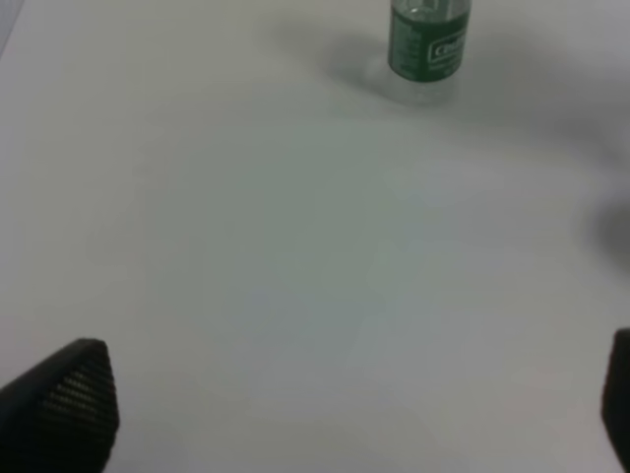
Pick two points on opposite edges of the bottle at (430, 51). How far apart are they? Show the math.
True span ~ 5.5 cm
Edge pixels: (389, 49), (463, 53)
Span in pixels = sqrt((463 - 389)**2 + (53 - 49)**2) = 74 px
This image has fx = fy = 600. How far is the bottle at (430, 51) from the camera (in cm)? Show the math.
Distance = focal length * true span / span in pixels = 600 * 5.5 / 74 = 44.6 cm
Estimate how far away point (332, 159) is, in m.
0.43
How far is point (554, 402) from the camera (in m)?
0.11
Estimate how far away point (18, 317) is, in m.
0.36
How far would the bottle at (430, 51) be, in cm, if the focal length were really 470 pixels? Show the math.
Distance = focal length * true span / span in pixels = 470 * 5.5 / 74 = 34.9 cm
